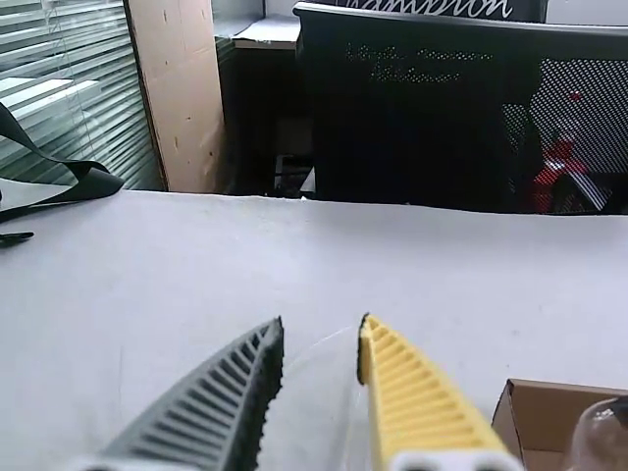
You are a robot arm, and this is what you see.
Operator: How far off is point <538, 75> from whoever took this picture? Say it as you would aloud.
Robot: Forty-three centimetres
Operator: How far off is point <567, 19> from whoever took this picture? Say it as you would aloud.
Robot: Two hundred seven centimetres
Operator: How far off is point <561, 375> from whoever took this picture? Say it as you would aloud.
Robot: Thirty centimetres
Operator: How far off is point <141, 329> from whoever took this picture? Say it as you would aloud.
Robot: Thirty-four centimetres
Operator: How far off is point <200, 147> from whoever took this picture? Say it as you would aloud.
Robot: One hundred thirty-five centimetres
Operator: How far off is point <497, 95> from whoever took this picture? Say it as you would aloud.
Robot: Forty-six centimetres
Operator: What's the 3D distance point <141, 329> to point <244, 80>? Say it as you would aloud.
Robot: One hundred sixty-one centimetres
